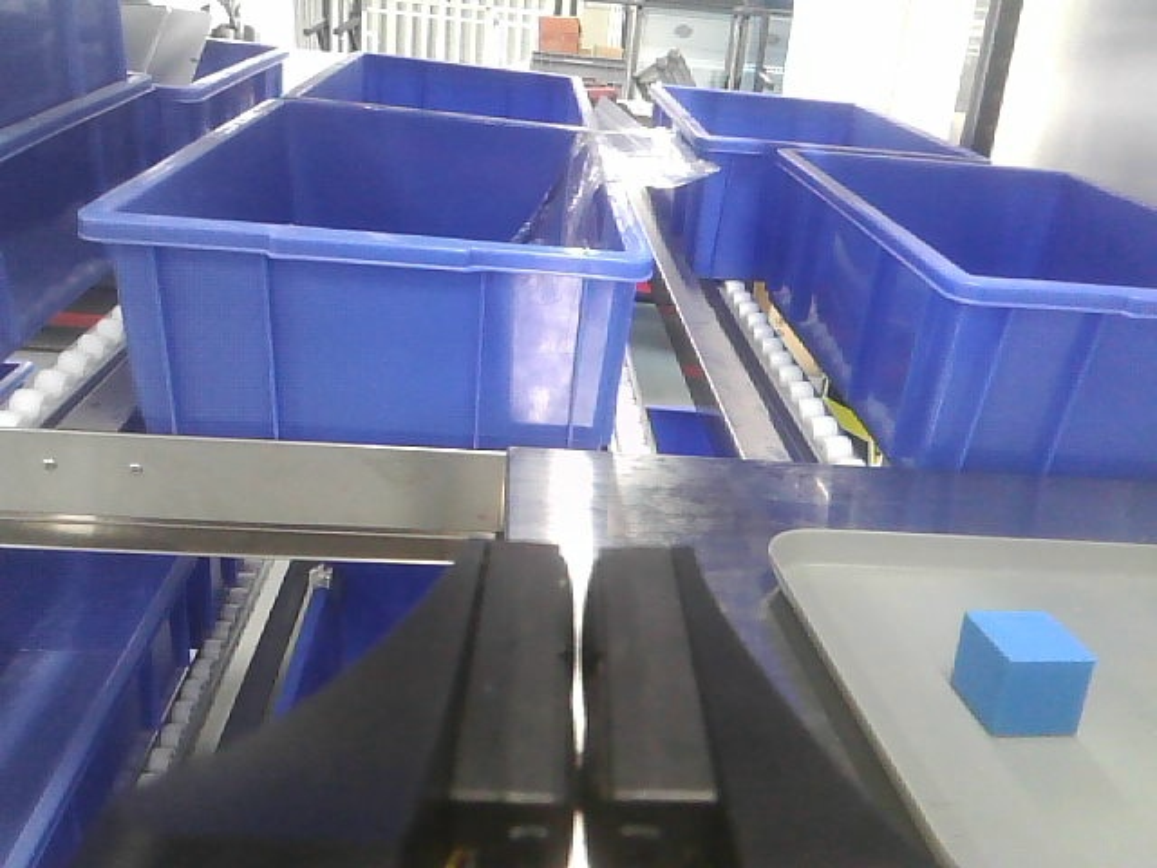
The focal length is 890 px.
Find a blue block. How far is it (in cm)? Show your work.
Location: (1022, 669)
Endpoints: (1023, 612), (1023, 735)
Size in pixels = 735 - 612 = 123 px
True size: about 4.6 cm
Depth = focal length * true size / size in pixels = 890 * 4.6 / 123 = 33.3 cm
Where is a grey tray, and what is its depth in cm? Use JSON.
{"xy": [881, 601], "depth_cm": 43.3}
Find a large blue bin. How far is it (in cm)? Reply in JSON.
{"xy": [725, 217], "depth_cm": 103.2}
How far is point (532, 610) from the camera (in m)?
0.102
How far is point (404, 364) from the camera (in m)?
0.589
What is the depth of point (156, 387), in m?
0.591
